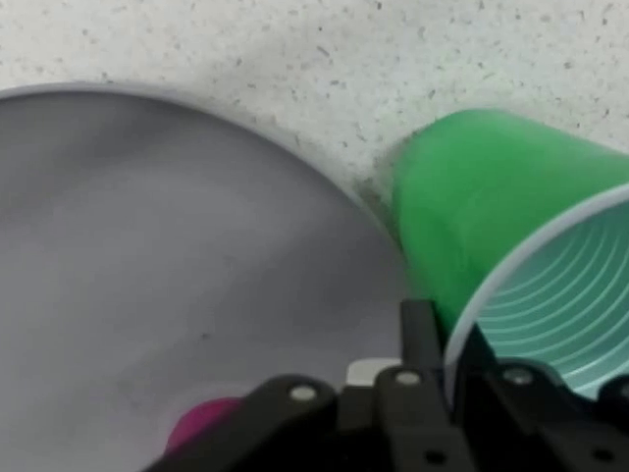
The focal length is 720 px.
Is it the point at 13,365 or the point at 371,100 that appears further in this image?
the point at 13,365

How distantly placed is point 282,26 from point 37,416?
0.20 meters

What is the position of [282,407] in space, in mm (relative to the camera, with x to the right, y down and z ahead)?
(-5, 28, 116)

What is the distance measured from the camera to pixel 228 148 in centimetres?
26.0

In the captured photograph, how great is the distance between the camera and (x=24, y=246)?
0.28 meters

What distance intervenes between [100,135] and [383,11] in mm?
108

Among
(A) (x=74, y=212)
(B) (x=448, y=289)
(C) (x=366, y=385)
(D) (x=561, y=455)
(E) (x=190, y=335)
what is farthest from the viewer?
(E) (x=190, y=335)

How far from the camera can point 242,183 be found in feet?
0.87

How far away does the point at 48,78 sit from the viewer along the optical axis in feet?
0.83

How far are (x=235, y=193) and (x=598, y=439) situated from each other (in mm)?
187

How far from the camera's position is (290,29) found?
0.24 m

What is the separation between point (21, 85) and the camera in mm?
253

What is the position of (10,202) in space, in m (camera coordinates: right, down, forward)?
(-0.115, -0.013, 0.270)

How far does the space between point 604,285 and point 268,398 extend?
0.434 ft

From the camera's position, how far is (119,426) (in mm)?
313

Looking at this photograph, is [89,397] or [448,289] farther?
[89,397]

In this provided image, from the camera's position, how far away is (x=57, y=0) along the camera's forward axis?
0.24 metres
